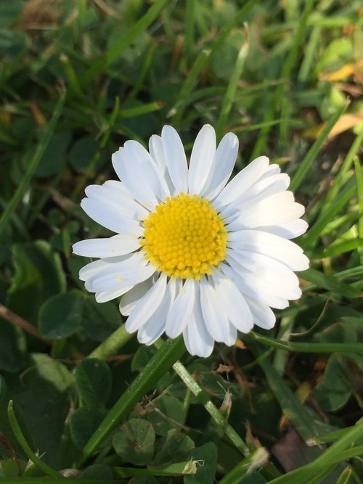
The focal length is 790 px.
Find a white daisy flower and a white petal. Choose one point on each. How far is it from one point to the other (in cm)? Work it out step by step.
White daisy flower: at (193, 240), depth ≈ 8.0 cm
White petal: at (269, 247), depth ≈ 8.0 cm
Difference in the image plane ≈ 0.8 cm
Depth difference = 8.0 - 8.0 = 0.0 cm
Straight-line distance = √(difference in the image plane² + depth difference²) = √(0.8² + 0.0²) = 0.8 cm
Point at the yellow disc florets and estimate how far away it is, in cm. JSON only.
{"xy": [184, 237], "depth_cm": 8.0}
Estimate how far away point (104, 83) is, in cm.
10.7
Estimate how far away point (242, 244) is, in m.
0.082
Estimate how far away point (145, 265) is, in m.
0.081
